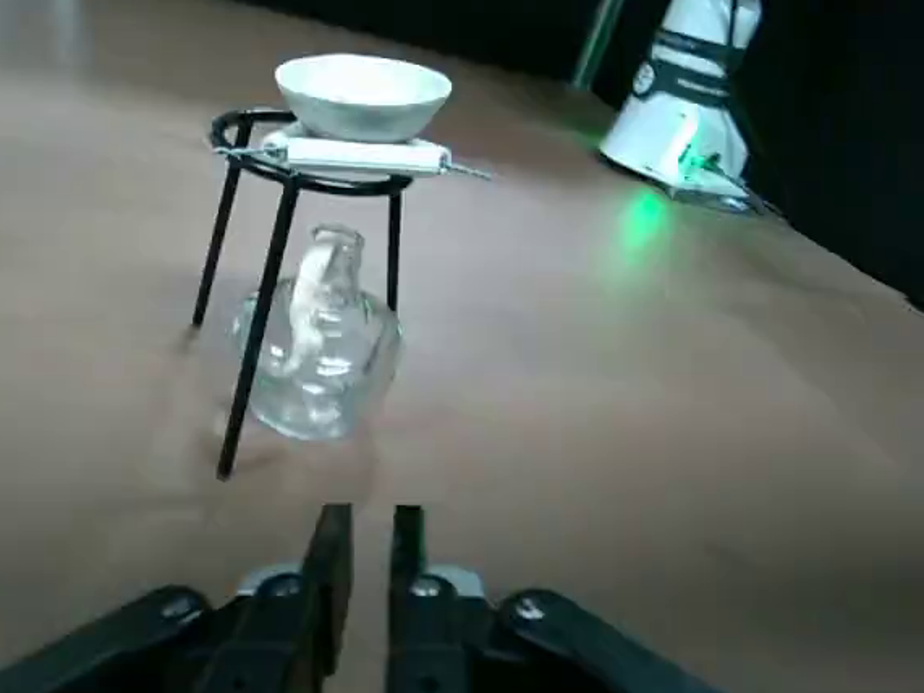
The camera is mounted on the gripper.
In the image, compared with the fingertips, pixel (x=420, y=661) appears lower.
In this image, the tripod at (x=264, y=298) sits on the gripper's left.
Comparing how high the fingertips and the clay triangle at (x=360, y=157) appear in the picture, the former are lower.
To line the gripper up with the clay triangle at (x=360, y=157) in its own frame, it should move 1.1 centimeters to the left and 10.4 centimeters up.
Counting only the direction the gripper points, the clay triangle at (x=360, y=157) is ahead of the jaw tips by 8.3 centimeters.
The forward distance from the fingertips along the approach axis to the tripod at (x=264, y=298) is 8.3 centimeters.
